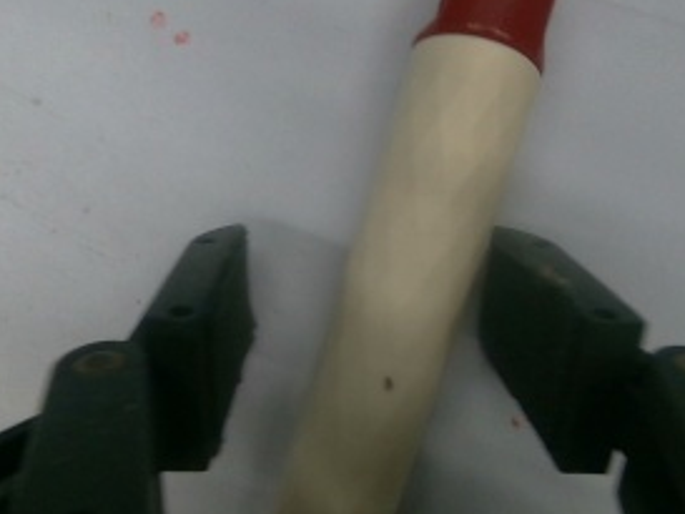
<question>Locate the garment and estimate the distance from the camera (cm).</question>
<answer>not in frame</answer>
<question>How distant is the point at (237, 450) from the point at (13, 78), in cm? Digits only.</question>
<answer>8.8</answer>
<question>Find the cream handle and give the pixel.</question>
<answer>(432, 204)</answer>
